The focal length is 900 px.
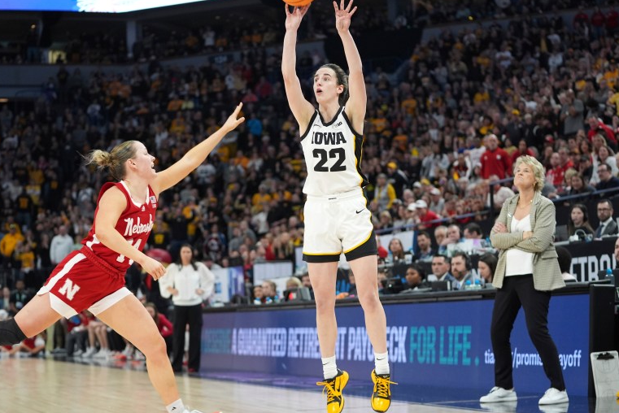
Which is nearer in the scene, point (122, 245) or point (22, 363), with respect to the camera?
point (122, 245)

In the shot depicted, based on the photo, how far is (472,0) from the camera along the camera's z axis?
1111 inches

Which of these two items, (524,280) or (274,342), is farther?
(274,342)

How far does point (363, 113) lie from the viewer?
6.78m

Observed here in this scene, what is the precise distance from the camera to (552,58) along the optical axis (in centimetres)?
2179

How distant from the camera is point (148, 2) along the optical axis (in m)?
32.3

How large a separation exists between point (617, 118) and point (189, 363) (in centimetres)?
833

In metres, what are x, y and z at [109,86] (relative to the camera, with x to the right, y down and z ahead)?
(-7.23, -4.34, 32.62)

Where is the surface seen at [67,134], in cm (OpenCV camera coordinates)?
(-842, -250, 3135)

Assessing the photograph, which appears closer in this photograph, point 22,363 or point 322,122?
point 322,122

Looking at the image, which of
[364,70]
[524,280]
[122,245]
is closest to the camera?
[122,245]

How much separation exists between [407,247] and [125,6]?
2118 centimetres

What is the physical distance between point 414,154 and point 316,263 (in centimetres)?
1465

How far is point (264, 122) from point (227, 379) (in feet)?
53.2

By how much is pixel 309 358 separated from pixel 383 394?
6.08 m

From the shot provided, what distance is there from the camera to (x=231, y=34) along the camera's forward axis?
33666 mm

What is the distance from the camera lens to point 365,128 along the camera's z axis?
78.7 ft

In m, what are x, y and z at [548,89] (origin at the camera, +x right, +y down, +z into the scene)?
(5.00, -2.46, 18.93)

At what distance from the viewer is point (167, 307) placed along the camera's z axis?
61.6 ft

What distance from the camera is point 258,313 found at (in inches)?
559

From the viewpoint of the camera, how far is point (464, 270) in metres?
11.4

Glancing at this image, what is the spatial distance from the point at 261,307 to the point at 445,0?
21682mm

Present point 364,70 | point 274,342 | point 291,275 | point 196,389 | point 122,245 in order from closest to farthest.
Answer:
point 122,245, point 196,389, point 274,342, point 291,275, point 364,70
